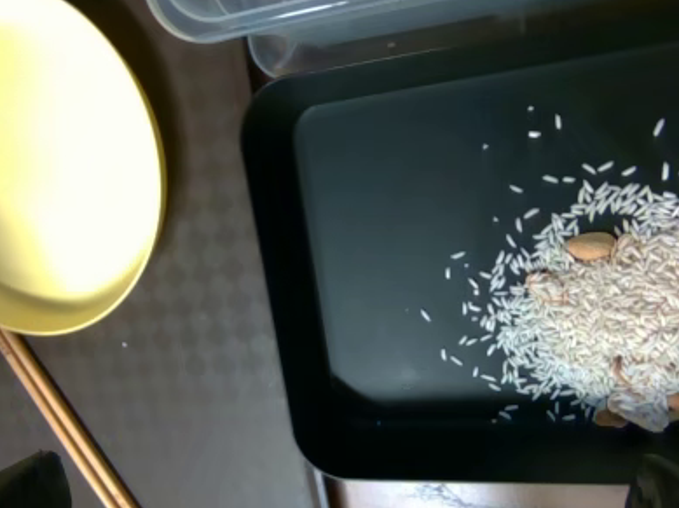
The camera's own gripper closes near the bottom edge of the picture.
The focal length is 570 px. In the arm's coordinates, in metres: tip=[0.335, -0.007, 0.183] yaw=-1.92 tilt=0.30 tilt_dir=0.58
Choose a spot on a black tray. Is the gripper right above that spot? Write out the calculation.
Black tray: at (377, 182)
Spot straight below the gripper: (439, 274)
Error right in the image: about -0.032 m
Error up in the image: about 0.043 m
Image right, in the arm's axes = (cos(yaw), sin(yaw)) = (cos(-1.92), sin(-1.92)) = (-0.342, -0.940)
Image up, in the arm's axes = (-sin(yaw), cos(yaw)) = (0.940, -0.342)
Move = error right * image right + error up * image up = -0.032 * (-0.342, -0.940) + 0.043 * (0.940, -0.342) = (0.051, 0.015) m
Target = tip + move = (0.335, -0.007) + (0.051, 0.015) = (0.386, 0.008) m
Distance to move = sqrt(0.051^2 + 0.015^2) = 0.053 m
Lined up (within 0.02 m)? 0.053 >= 0.02, so no
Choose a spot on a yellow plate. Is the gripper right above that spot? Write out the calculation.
Yellow plate: at (18, 149)
Spot straight below the gripper: (439, 274)
Error right in the image: about -0.236 m
Error up in the image: about 0.058 m
Image right, in the arm's axes = (cos(yaw), sin(yaw)) = (cos(-1.92), sin(-1.92)) = (-0.342, -0.940)
Image up, in the arm's axes = (-sin(yaw), cos(yaw)) = (0.940, -0.342)
Move = error right * image right + error up * image up = -0.236 * (-0.342, -0.940) + 0.058 * (0.940, -0.342) = (0.135, 0.202) m
Target = tip + move = (0.335, -0.007) + (0.135, 0.202) = (0.470, 0.195) m
Distance to move = sqrt(0.135^2 + 0.202^2) = 0.243 m
Lined up (within 0.02 m)? 0.243 >= 0.02, so no
